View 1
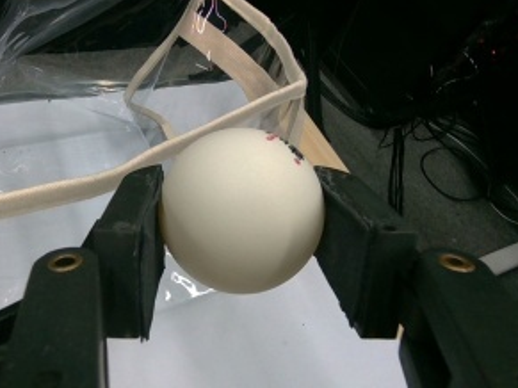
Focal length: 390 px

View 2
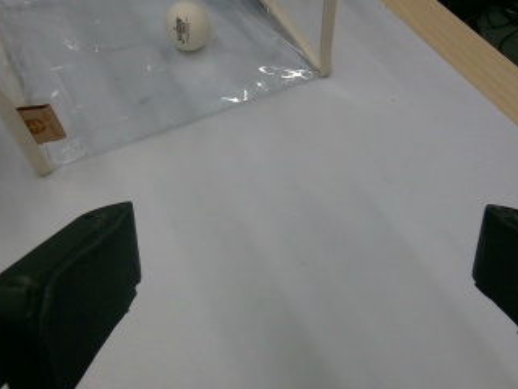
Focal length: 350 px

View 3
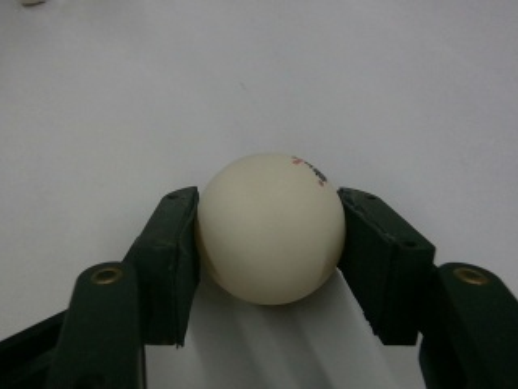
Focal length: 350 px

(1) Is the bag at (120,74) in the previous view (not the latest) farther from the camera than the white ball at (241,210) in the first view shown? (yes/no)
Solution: yes
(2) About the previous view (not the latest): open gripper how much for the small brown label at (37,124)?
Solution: 18 mm
